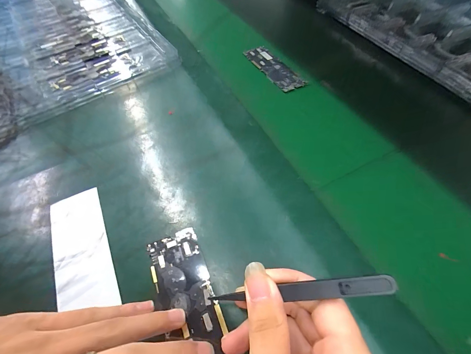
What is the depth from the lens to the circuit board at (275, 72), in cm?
38.7
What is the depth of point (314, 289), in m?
0.14
